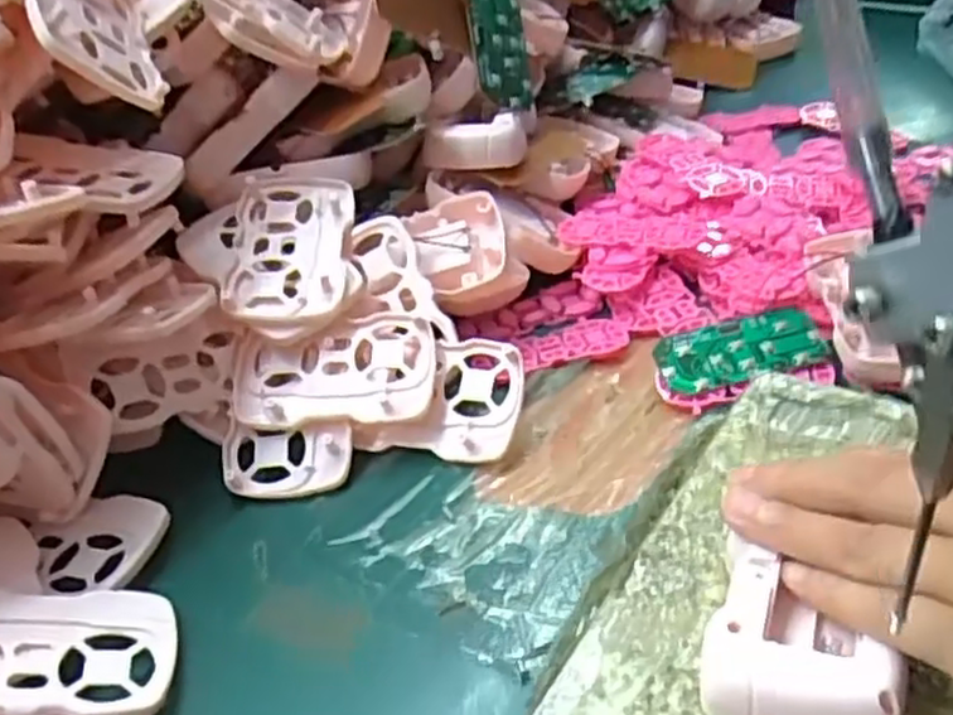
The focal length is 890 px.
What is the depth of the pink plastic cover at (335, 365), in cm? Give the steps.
Opposite edges: (233, 377), (439, 366)
Real span ≈ 9.1 cm
Span in pixels = √((439 − 233)² + (377 − 366)²) = 206 px
Depth = focal length × real span / span in pixels = 890 × 9.1 / 206 = 39.3 cm
